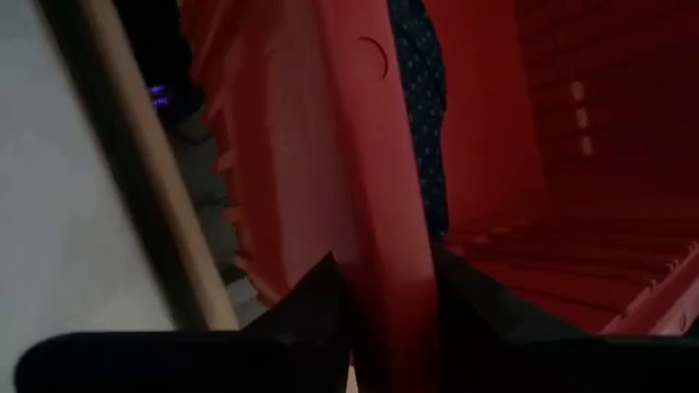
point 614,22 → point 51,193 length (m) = 0.407
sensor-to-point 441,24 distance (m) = 0.259
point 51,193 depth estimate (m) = 0.230
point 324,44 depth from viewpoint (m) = 0.071
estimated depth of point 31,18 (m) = 0.231
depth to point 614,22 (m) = 0.253
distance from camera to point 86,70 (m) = 0.243
